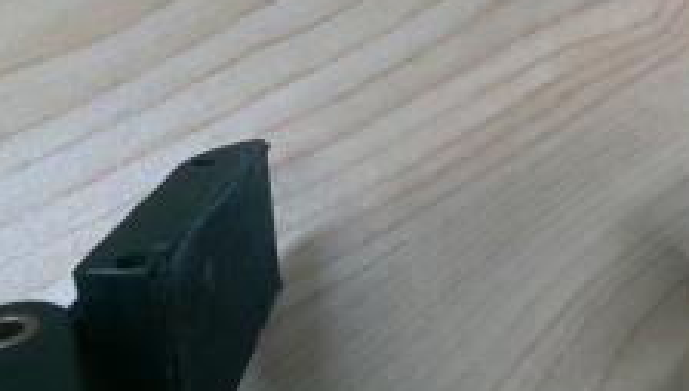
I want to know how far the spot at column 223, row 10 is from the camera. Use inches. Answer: 5.3in, roughly.
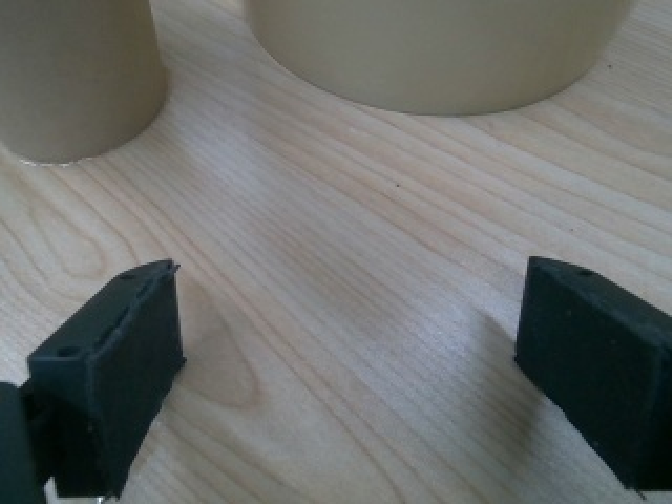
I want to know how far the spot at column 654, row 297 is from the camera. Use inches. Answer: 4.5in, roughly.
